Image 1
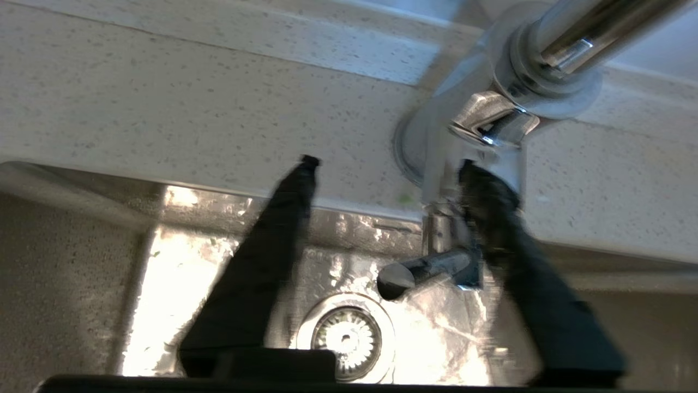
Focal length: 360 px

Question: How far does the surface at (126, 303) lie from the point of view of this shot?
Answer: 35.1 cm.

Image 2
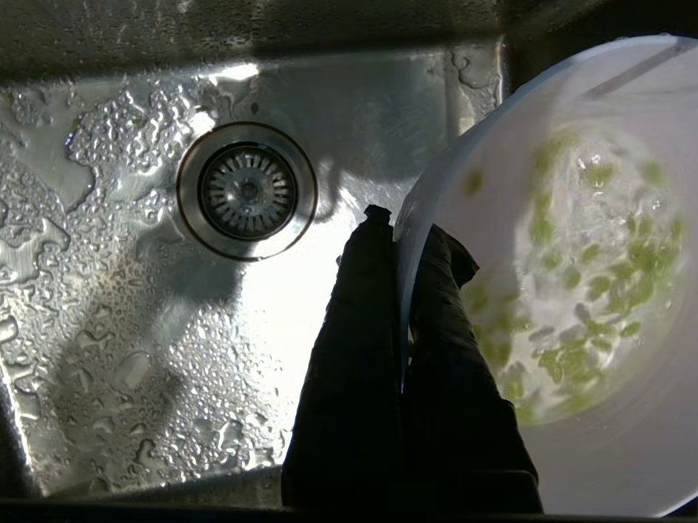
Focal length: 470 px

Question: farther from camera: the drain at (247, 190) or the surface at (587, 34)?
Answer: The drain at (247, 190).

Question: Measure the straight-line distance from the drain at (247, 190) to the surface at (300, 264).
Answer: 7.7 cm.

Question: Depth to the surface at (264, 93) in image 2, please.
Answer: 37.3 cm.

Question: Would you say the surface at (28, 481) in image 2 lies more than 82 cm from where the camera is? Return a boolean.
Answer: False

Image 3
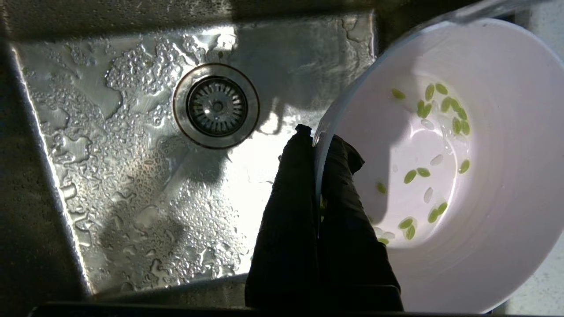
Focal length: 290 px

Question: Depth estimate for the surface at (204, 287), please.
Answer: 44.7 cm.

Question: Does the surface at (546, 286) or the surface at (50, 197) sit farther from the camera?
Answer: The surface at (50, 197).

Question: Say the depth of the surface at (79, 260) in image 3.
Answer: 41.3 cm.

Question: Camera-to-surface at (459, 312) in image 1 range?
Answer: 40.8 cm.

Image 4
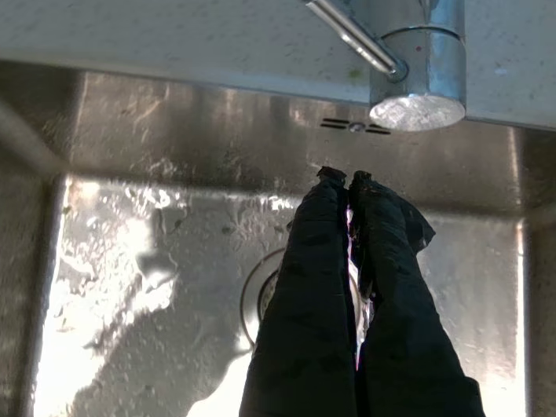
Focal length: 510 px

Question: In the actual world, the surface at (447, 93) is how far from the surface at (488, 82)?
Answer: 11.1 cm.

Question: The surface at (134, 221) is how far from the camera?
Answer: 46.6 cm.

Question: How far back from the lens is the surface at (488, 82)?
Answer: 31.7 cm.

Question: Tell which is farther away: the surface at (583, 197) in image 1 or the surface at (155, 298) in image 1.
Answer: The surface at (155, 298) in image 1.

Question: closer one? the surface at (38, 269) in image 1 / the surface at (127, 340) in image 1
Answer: The surface at (38, 269) in image 1.

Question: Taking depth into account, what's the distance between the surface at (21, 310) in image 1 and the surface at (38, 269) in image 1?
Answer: 2.9 cm.

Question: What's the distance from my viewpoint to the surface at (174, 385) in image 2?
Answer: 41.8 cm.

